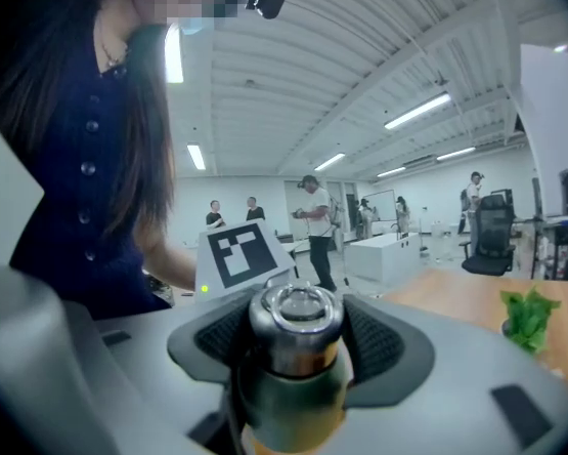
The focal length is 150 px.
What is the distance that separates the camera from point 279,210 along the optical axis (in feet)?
14.37

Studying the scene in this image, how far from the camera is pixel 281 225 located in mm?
4335

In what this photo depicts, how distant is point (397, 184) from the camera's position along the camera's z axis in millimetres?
4283

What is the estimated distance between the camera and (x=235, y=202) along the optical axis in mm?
4072

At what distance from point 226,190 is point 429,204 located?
19.782 feet

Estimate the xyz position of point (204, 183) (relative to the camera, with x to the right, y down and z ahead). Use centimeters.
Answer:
(-216.0, -114.2, 385.5)

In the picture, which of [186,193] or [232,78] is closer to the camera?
[232,78]

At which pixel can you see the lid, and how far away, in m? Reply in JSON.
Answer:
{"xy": [296, 323], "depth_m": 0.063}

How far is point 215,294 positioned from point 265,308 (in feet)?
0.21

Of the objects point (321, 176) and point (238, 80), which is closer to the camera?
point (238, 80)

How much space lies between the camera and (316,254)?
1.93 meters

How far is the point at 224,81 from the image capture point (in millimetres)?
1296

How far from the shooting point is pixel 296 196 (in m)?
4.56

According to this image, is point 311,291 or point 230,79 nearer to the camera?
point 311,291

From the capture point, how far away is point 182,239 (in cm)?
365.8

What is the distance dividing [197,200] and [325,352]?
4.46 metres

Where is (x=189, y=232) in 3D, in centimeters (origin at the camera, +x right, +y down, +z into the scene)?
(-243.0, 14.0, 371.3)

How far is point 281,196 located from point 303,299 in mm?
4448
